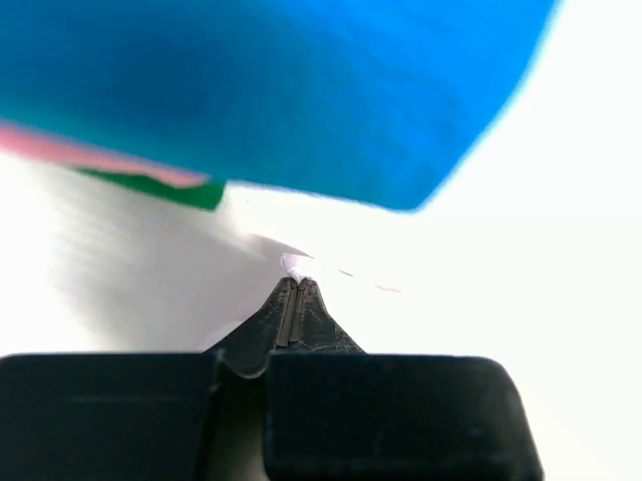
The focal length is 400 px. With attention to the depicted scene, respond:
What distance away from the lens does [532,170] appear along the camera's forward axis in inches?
7.72

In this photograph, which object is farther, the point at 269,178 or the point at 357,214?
the point at 357,214

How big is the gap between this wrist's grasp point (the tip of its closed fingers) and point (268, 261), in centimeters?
3.0

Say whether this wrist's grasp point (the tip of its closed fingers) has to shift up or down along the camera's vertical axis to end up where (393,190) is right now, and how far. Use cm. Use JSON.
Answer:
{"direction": "up", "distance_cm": 3.0}

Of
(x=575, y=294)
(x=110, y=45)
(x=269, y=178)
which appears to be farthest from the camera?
(x=575, y=294)

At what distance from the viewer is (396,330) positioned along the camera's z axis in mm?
200

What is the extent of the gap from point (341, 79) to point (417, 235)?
128mm

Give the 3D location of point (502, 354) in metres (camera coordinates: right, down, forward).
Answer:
(0.107, 0.062, 0.221)

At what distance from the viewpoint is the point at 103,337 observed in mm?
164

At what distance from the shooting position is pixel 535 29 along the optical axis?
0.075 m

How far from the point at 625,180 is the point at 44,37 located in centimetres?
26.1

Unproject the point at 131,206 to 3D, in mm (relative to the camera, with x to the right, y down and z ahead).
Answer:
(-71, -15, 154)

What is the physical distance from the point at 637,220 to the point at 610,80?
3.23 inches

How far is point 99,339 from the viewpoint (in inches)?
6.43

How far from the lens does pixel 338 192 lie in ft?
0.317

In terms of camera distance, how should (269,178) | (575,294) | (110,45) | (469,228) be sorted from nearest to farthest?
1. (110,45)
2. (269,178)
3. (469,228)
4. (575,294)

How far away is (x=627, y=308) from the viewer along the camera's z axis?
237mm

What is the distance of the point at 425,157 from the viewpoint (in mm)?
90

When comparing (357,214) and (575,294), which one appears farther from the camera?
(575,294)

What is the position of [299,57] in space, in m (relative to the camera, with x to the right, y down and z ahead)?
(-0.002, -0.032, 0.068)

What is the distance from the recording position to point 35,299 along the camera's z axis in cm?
15.3

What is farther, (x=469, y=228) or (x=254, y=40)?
(x=469, y=228)

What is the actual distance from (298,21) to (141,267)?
0.416ft

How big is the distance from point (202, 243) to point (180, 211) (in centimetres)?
1.6

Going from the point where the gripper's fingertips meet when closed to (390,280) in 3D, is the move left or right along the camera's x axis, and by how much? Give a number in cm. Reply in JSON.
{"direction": "right", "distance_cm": 4.3}

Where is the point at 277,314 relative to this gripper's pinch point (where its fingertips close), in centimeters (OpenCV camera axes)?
(-0.4, 0.2, -4.4)

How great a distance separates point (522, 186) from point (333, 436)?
201 mm
